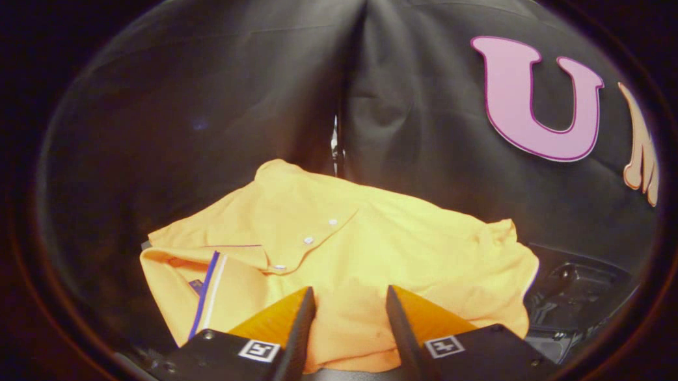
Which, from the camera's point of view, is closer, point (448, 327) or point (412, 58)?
point (448, 327)

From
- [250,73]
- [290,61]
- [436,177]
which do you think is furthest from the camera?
[436,177]

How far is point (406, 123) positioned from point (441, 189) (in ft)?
0.72

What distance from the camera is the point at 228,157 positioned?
39.0 cm

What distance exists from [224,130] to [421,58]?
0.48m

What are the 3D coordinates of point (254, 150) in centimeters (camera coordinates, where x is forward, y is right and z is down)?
(41.9, -17.9, -9.9)

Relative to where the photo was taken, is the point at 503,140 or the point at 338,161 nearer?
the point at 503,140

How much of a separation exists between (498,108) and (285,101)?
463 mm

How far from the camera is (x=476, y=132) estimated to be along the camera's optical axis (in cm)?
40.3

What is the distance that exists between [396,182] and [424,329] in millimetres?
553

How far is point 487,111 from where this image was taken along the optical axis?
0.36m

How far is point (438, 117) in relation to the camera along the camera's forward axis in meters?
0.45

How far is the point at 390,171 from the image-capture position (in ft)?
1.95

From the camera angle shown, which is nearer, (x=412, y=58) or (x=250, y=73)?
(x=250, y=73)

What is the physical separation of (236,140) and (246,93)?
0.364 ft

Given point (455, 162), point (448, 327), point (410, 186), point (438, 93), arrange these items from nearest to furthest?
point (448, 327) → point (438, 93) → point (455, 162) → point (410, 186)

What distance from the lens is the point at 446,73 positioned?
1.251 feet

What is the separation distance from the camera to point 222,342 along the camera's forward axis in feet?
0.17

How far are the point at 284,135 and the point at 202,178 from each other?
0.21m

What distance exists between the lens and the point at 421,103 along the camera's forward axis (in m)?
0.46

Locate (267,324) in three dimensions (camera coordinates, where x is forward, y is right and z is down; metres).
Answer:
(0.082, -0.038, 0.076)

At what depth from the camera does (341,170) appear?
68.5cm

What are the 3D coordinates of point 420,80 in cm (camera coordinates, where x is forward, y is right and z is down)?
(42.9, 19.1, -31.4)
